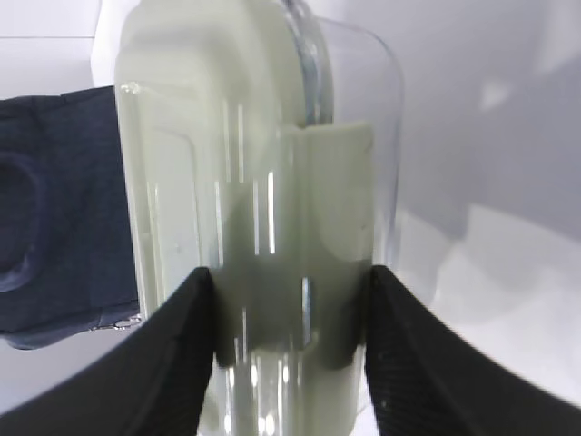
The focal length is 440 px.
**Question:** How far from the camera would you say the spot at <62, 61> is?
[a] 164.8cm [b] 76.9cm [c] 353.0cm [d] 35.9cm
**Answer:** [b] 76.9cm

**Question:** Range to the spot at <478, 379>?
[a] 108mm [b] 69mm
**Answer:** [b] 69mm

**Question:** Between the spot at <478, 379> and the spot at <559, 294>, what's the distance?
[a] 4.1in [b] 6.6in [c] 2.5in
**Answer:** [c] 2.5in

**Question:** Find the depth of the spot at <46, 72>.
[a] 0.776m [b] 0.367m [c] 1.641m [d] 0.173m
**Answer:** [a] 0.776m

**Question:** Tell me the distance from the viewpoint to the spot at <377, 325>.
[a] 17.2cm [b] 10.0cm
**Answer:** [b] 10.0cm

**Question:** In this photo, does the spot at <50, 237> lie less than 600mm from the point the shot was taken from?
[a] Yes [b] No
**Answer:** [a] Yes

